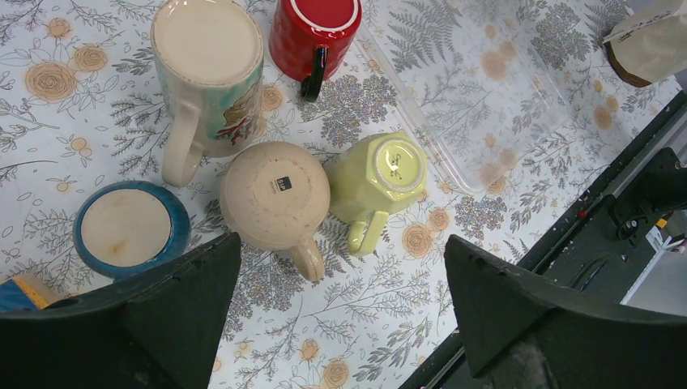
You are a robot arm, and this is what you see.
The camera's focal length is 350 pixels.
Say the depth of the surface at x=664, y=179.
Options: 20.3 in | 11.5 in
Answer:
20.3 in
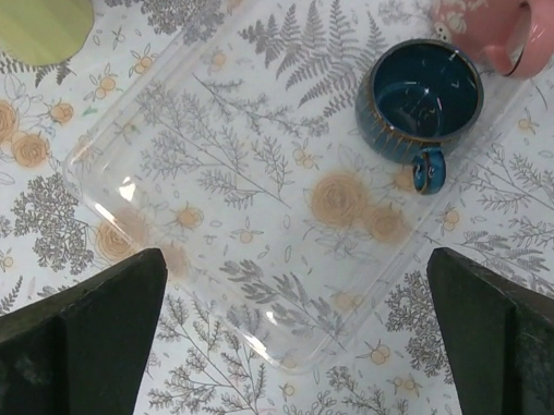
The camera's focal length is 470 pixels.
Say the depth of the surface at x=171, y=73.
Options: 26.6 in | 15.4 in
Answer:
15.4 in
